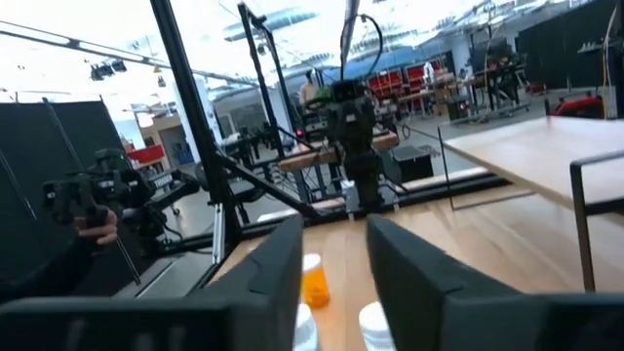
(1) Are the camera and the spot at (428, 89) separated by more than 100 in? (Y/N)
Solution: Y
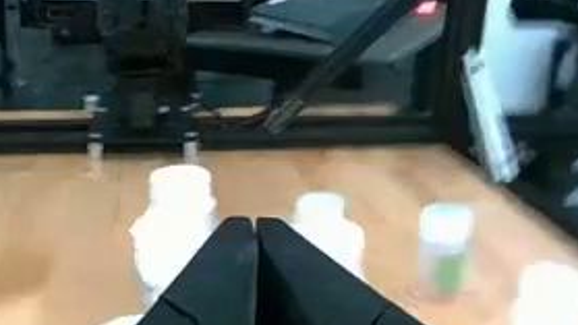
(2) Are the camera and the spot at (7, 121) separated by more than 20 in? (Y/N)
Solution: Y
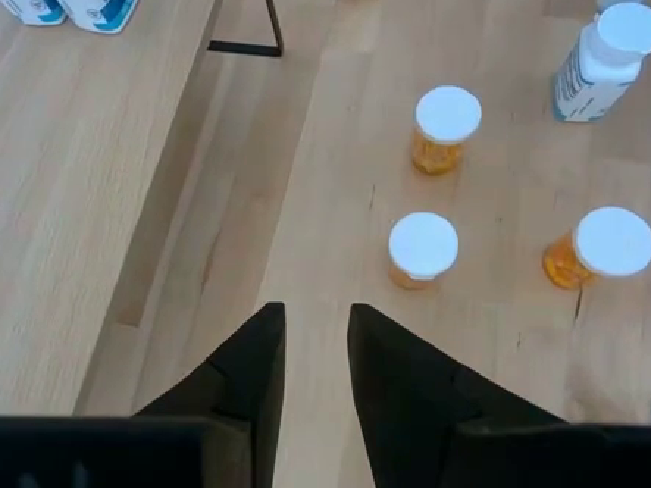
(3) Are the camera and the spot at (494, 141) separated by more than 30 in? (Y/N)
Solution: N
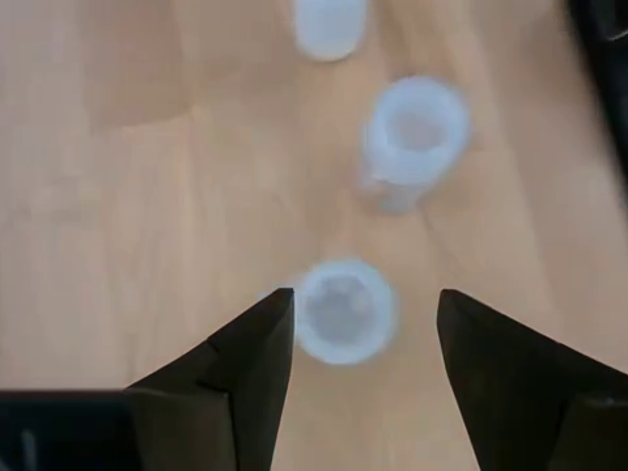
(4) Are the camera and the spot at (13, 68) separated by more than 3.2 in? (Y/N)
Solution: Y
